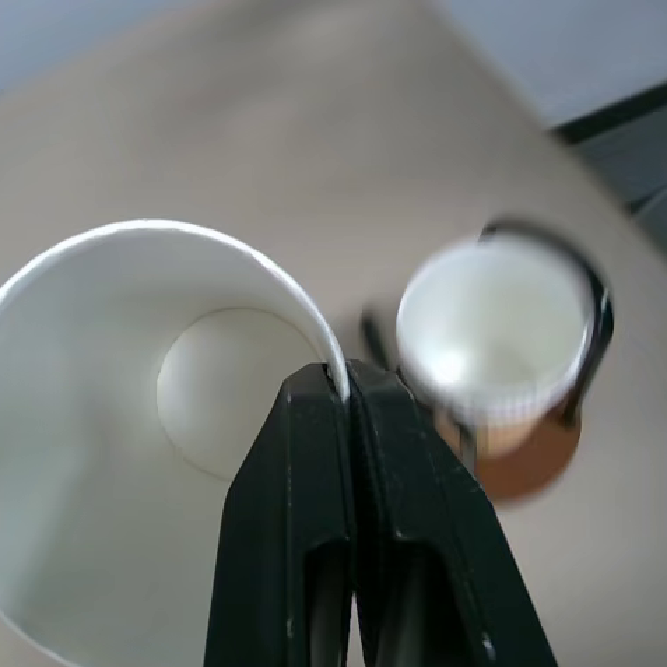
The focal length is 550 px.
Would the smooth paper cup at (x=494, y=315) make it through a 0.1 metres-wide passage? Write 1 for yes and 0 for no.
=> 1
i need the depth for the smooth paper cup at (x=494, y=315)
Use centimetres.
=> Approx. 24.7 centimetres.
